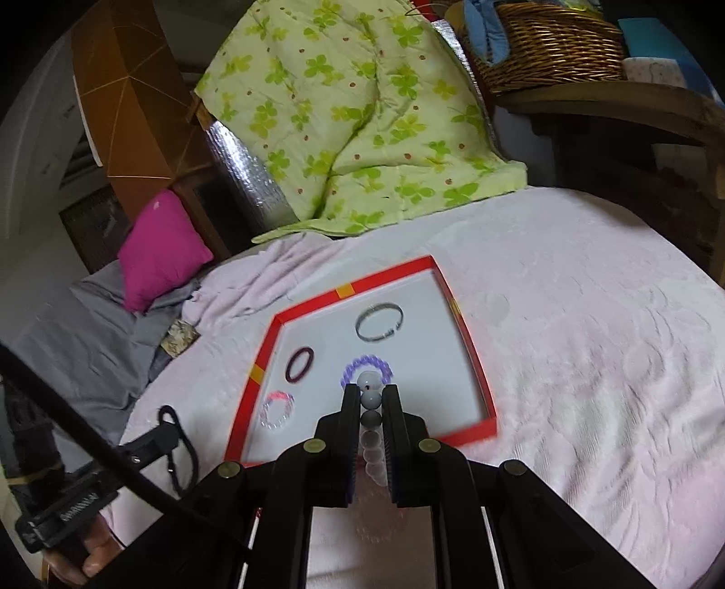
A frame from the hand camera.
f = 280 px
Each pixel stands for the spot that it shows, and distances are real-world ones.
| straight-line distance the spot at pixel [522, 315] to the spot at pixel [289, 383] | 29 centimeters |
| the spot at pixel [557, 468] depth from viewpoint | 14 centimeters |
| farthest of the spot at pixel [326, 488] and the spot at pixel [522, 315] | the spot at pixel [522, 315] |
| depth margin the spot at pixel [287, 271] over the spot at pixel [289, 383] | 28 centimeters |
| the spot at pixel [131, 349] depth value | 60 centimeters |
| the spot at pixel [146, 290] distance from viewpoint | 69 centimeters |
